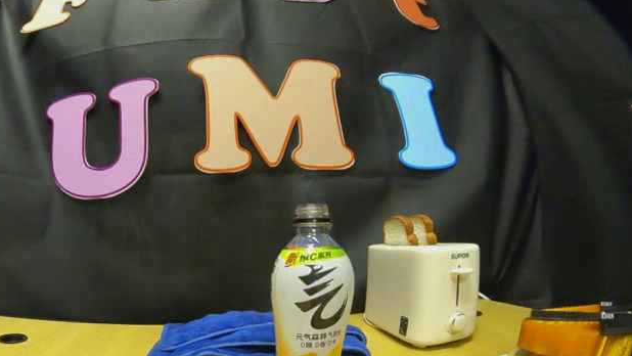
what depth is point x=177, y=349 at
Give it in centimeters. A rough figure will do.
35 cm

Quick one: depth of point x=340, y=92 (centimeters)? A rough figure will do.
91 cm

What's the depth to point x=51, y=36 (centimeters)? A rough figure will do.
76 cm

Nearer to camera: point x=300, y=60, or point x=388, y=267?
Point x=388, y=267

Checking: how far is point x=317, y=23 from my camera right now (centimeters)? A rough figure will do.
98 cm

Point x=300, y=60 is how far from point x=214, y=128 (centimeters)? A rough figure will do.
35 cm

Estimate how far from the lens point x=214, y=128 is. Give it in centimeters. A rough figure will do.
77 cm

